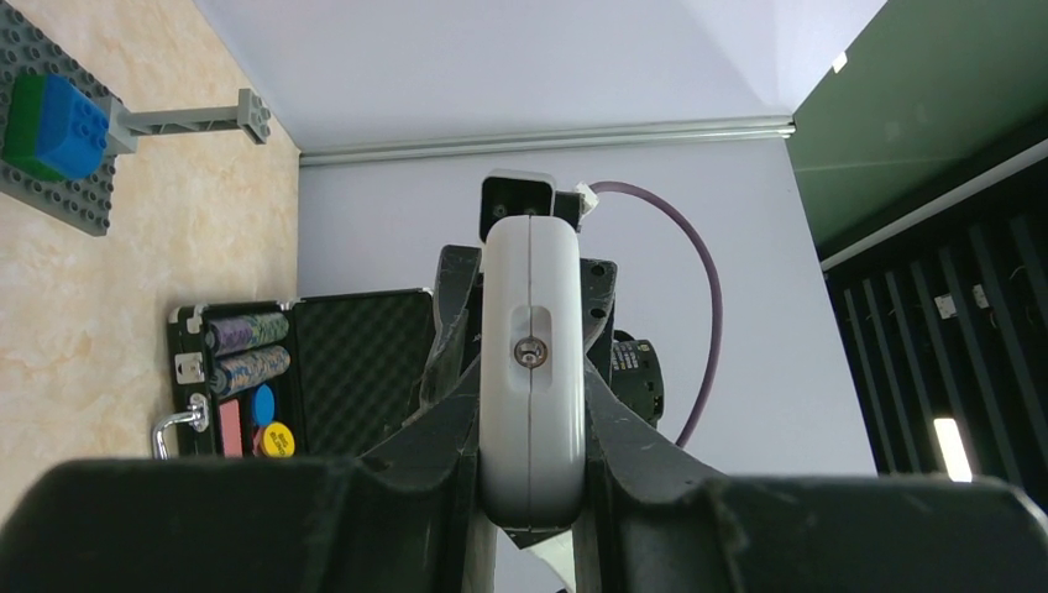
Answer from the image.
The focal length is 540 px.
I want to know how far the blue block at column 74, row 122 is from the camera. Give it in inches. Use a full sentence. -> Looking through the camera, the blue block at column 74, row 122 is about 14.1in away.
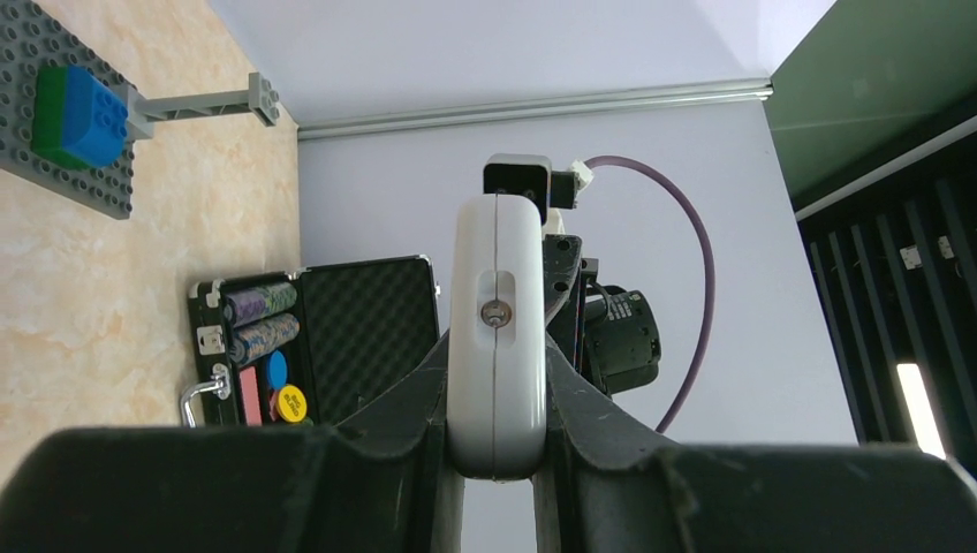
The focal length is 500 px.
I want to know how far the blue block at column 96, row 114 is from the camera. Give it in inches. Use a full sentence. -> Looking through the camera, the blue block at column 96, row 114 is about 13.6in away.
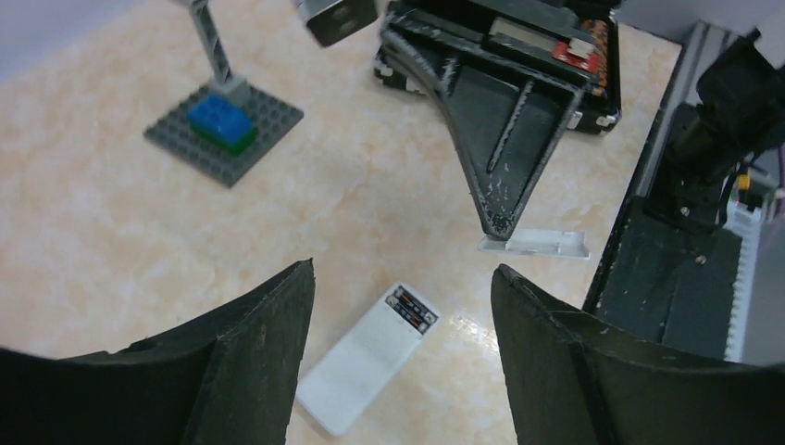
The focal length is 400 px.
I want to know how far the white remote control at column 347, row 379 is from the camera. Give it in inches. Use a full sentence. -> Looking through the camera, the white remote control at column 347, row 379 is about 12.6in away.
